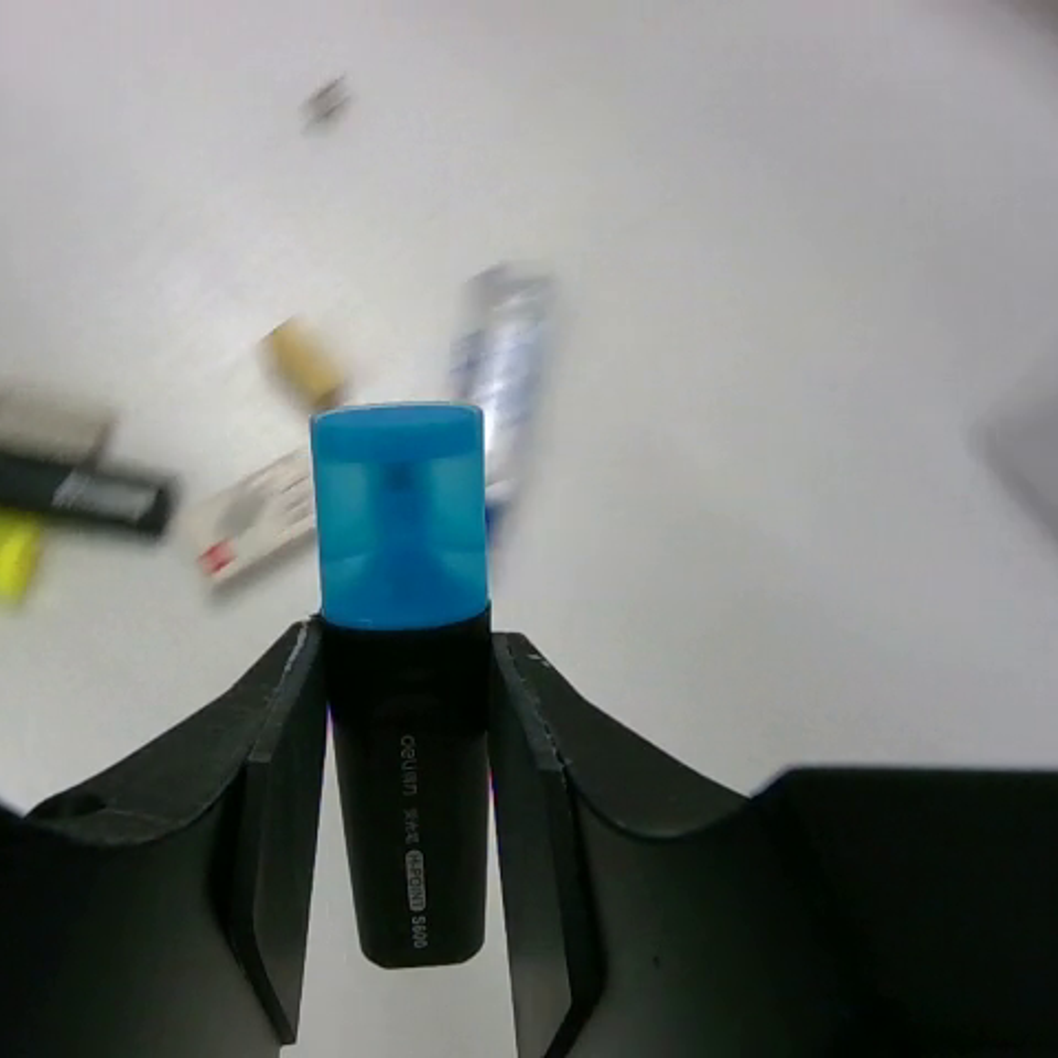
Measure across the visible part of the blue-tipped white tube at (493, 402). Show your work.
Physical size ≈ 3.3 cm
Edges: (453, 394), (535, 411)
Size in pixels = √((535 − 453)² + (411 − 394)²) = 84 px
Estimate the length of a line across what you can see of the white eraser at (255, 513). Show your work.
Physical size ≈ 2.8 cm
Edges: (240, 484), (276, 552)
Size in pixels = √((276 − 240)² + (552 − 484)²) = 77 px
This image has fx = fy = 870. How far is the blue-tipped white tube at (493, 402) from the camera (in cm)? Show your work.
Depth = focal length × physical size / size in pixels = 870 × 3.3 / 84 = 34.2 cm
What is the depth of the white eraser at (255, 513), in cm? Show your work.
Depth = focal length × physical size / size in pixels = 870 × 2.8 / 77 = 31.6 cm
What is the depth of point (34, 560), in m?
0.319
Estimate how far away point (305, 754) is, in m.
0.089
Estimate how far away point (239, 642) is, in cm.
31.9
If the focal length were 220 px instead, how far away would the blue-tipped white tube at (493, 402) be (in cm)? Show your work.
Depth = focal length × physical size / size in pixels = 220 × 3.3 / 84 = 8.6 cm
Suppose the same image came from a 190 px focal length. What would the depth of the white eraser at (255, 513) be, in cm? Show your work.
Depth = focal length × physical size / size in pixels = 190 × 2.8 / 77 = 6.9 cm
